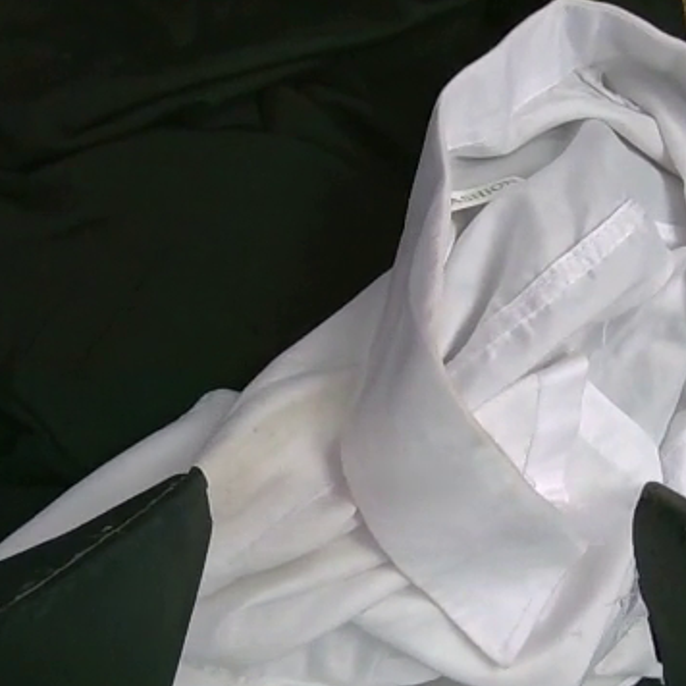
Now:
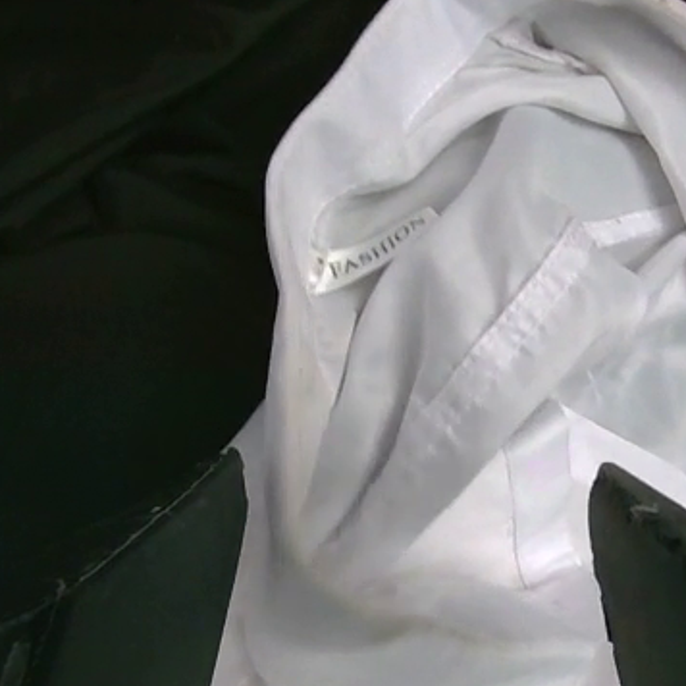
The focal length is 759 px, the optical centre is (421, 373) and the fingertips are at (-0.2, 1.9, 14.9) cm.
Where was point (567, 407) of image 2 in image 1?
[586, 358]
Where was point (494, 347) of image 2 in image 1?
[568, 266]
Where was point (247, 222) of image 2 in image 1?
[372, 152]
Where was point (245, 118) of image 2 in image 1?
[381, 88]
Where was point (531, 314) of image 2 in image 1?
[599, 248]
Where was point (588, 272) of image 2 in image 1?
[642, 229]
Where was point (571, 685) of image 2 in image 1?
[562, 575]
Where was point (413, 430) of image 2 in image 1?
[492, 322]
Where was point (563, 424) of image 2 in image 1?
[584, 367]
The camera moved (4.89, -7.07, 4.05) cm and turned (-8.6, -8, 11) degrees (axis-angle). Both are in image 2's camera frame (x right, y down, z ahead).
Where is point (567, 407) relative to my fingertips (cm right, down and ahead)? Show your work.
In image 1: (586, 358)
Lens distortion: small
Corrected for the turn = (586, 358) rotated by (8.6, 8, -11) degrees = (687, 196)
Parallax in y = 196 - 407 = -211 px
Pixels from centre = 196 - 373 = -177 px
Depth = (focal length × move down - pixels from centre × move ahead) / parallax = (759 × (-7.07) - (-177) × 4.05) / (-211) = (-5366.13 - (-716.85)) / (-211) = -4649.28 / (-211) = 22.0 cm
Right of the camera = (x - centre x) × depth / focal length = (567 - 421) × 22.0 / 759 = 4.2 cm
Down from the camera = (y - centre y) × depth / focal length = (407 - 373) × 22.0 / 759 = 1.0 cm
Offset = (right, down, depth) - fingertips = (4.2, 1.0, 22.0) - (-0.2, 1.9, 14.9) = (4.4, -0.9, 7.1) cm
Would closing now pinch that exact spot? no
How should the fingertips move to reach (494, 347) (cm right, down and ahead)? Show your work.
In image 1: (568, 266)
Lens distortion: small
Corrected for the turn = (568, 266) rotated by (8.6, 8, -11) degrees = (652, 101)
Parallax in y = 101 - 347 = -246 px
Pixels from centre = 101 - 373 = -272 px
Depth = (focal length × move down - pixels from centre × move ahead) / parallax = (759 × (-7.07) - (-272) × 4.05) / (-246) = (-5366.13 - (-1101.6)) / (-246) = -4264.53 / (-246) = 17.3 cm
Right of the camera = (x - centre x) × depth / focal length = (494 - 421) × 17.3 / 759 = 1.7 cm
Down from the camera = (y - centre y) × depth / focal length = (347 - 373) × 17.3 / 759 = -0.6 cm
Offset = (right, down, depth) - fingertips = (1.7, -0.6, 17.3) - (-0.2, 1.9, 14.9) = (1.9, -2.5, 2.4) cm
Would closing now pinch that exact spot? no
